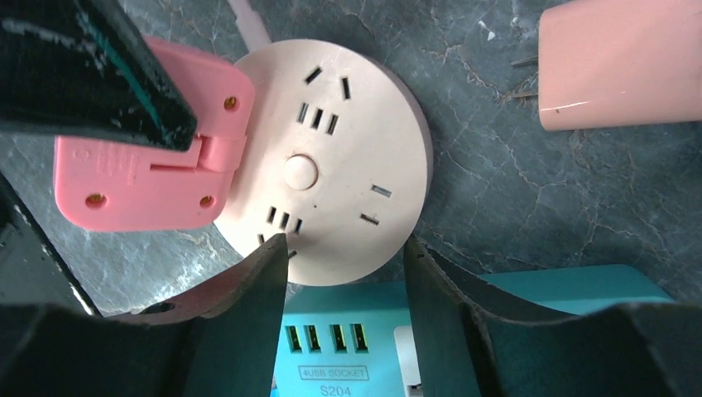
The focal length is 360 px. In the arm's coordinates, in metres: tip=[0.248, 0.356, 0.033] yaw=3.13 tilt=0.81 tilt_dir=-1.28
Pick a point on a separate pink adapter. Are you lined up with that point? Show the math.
Separate pink adapter: pixel (617, 62)
Where the gripper would land if lowered straight down: (345, 239)
Gap right in the image ≈ 0.087 m
Gap up in the image ≈ 0.062 m
Image right, in the arm's axes = (cos(yaw), sin(yaw)) = (cos(3.13), sin(3.13)) = (-1.000, 0.012)
Image up, in the arm's axes = (-sin(yaw), cos(yaw)) = (-0.012, -1.000)
Move = gap right × image right + gap up × image up = 0.087 × (-1.000, 0.012) + 0.062 × (-0.012, -1.000) = (-0.088, -0.061) m
Target = tip + move = (0.248, 0.356) + (-0.088, -0.061) = (0.160, 0.295) m
Length of the move = √((-0.088)² + (-0.061)²) = 0.107 m
Lined up (within 0.02 m)? 0.107 ≥ 0.02, so no
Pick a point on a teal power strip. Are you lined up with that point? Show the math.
Teal power strip: pixel (571, 288)
Where the gripper would land if lowered straight down: (345, 239)
Gap right in the image ≈ 0.085 m
Gap up in the image ≈ -0.013 m
Image right, in the arm's axes = (cos(yaw), sin(yaw)) = (cos(3.13), sin(3.13)) = (-1.000, 0.012)
Image up, in the arm's axes = (-sin(yaw), cos(yaw)) = (-0.012, -1.000)
Move = gap right × image right + gap up × image up = 0.085 × (-1.000, 0.012) + (-0.013) × (-0.012, -1.000) = (-0.085, 0.014) m
Target = tip + move = (0.248, 0.356) + (-0.085, 0.014) = (0.163, 0.370) m
Length of the move = √((-0.085)² + 0.014²) = 0.086 m
Lined up (within 0.02 m)? 0.086 ≥ 0.02, so no
